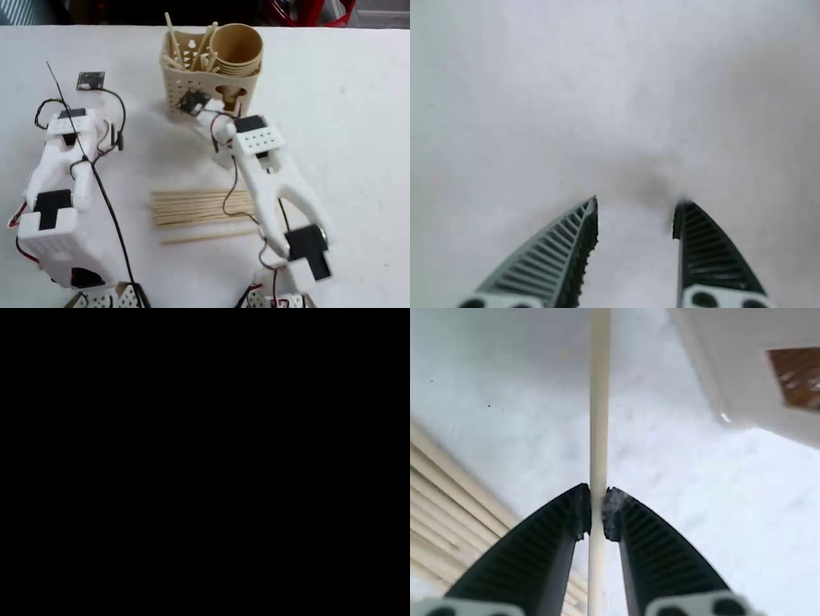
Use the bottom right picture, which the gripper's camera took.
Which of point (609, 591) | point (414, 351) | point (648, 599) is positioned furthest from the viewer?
point (609, 591)

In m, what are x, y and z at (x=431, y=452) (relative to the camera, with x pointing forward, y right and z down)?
(0.168, -0.089, -0.004)

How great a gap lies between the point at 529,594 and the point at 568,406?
107 mm

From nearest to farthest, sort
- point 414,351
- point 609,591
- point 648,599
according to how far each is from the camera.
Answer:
point 648,599 < point 414,351 < point 609,591

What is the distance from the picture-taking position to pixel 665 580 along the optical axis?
9.1 centimetres

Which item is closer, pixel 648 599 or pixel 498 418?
pixel 648 599

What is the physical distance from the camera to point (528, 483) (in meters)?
0.180

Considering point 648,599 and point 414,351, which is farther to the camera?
point 414,351

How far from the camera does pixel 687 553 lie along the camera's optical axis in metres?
0.100

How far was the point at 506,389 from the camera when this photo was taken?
0.168 meters

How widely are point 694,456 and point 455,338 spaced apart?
13.3 cm

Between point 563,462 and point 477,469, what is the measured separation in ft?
0.140

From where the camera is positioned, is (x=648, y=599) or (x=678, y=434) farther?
(x=678, y=434)

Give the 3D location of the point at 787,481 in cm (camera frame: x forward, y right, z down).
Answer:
(20.6, 10.0, 1.1)

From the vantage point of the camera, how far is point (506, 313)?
0.160 metres

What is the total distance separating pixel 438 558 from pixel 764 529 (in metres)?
0.184

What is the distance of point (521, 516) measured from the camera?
7.25 inches

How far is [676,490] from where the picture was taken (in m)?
0.196

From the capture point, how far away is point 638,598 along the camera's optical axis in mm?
86

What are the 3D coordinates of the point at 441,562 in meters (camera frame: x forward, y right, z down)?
(0.184, -0.091, 0.053)

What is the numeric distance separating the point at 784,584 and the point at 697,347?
0.158 m

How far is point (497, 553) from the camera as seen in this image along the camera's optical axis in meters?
0.099
